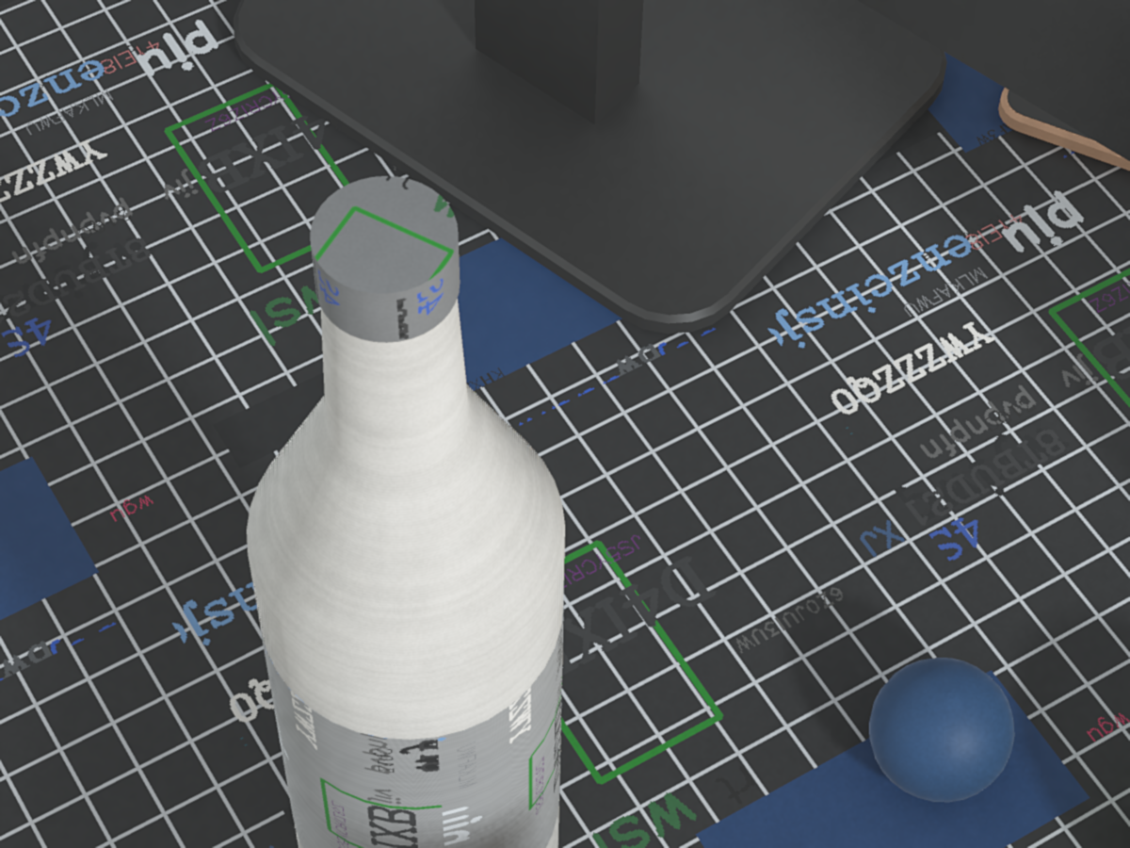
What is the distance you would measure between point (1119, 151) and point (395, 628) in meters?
0.308

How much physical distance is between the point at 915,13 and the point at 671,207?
0.423ft

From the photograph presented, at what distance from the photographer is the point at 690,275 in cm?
89.7

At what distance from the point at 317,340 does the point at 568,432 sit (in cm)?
9.2

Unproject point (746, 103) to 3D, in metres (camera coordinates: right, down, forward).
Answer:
(0.064, -0.113, 0.939)

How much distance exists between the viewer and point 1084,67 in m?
0.784

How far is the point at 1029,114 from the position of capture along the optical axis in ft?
3.083

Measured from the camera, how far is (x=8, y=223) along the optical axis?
0.918 meters

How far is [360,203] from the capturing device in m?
0.544

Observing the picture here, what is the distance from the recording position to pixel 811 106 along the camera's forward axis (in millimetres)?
938

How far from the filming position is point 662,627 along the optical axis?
0.833 m

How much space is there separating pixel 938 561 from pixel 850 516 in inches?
1.24

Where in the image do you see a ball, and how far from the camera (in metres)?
(942, 729), 0.770 metres

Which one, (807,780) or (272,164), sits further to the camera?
(272,164)

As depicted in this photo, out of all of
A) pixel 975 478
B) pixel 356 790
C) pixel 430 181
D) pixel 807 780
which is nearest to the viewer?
pixel 356 790

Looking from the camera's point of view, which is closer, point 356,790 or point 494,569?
point 494,569

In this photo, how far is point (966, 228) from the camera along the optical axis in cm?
92.2

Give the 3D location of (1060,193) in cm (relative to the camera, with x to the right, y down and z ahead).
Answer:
(17.4, -8.1, 93.1)
